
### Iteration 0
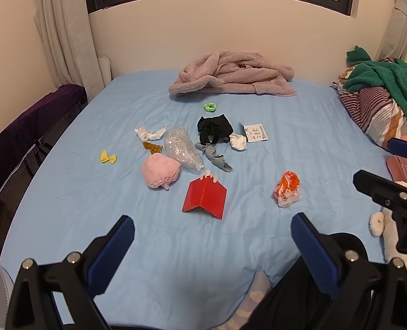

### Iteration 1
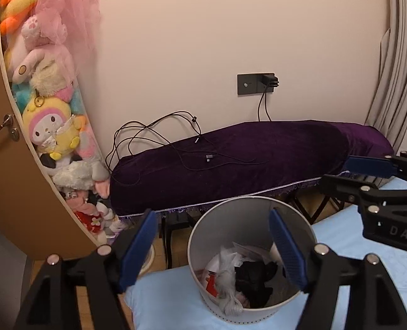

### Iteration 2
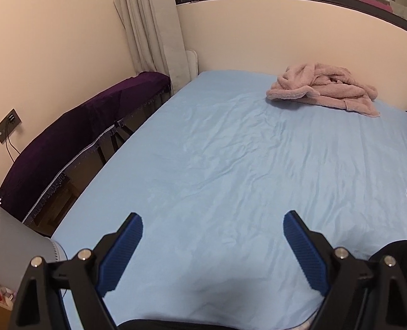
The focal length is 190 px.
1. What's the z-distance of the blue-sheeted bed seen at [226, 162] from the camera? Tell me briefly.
Maybe 24.1 in.
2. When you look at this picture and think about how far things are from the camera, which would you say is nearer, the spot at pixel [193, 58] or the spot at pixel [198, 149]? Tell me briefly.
That would be the spot at pixel [198, 149].
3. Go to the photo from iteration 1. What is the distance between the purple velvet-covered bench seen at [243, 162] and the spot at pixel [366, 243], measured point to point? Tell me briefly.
Around 22.4 in, point to point.
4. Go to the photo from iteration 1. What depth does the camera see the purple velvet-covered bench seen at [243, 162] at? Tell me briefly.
I'd estimate 25.9 in.
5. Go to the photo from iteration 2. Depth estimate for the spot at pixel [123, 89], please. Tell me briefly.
36.1 in.
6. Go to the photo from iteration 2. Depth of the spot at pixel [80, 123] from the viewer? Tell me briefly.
The depth is 30.0 in.
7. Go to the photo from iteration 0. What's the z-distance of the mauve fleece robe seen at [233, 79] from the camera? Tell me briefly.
Roughly 32.2 in from the viewpoint.
